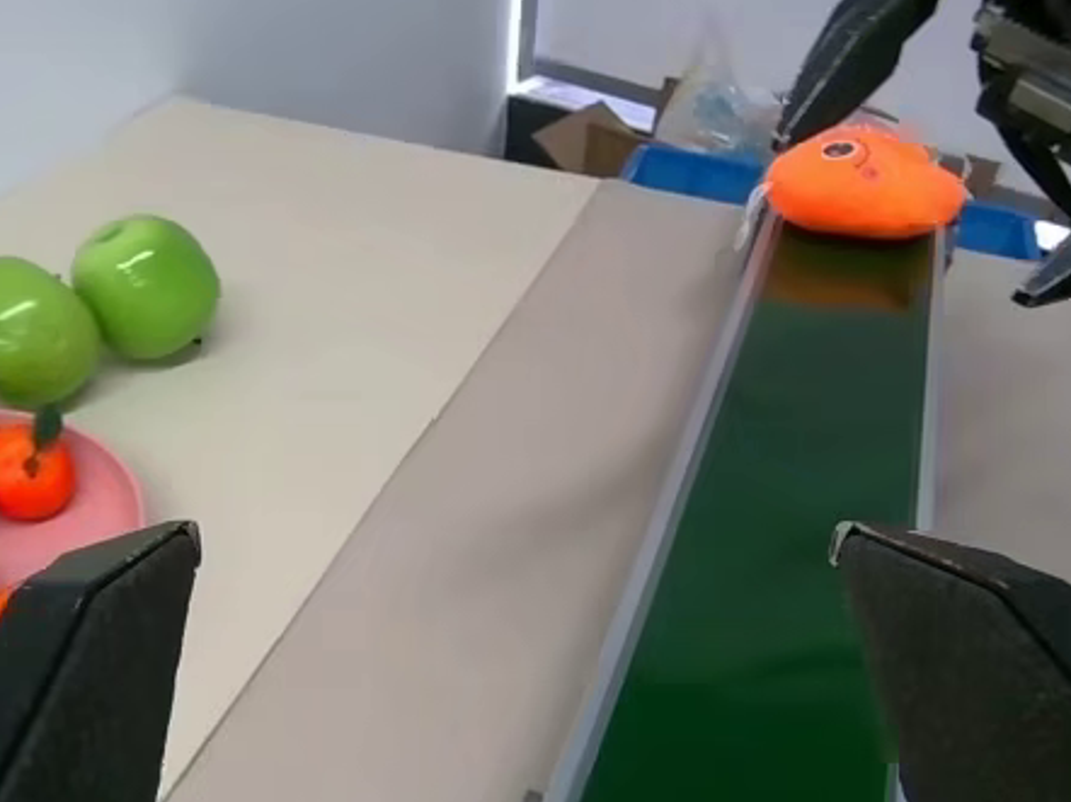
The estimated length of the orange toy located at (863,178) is 110 mm.
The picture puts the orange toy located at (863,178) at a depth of 504 mm.
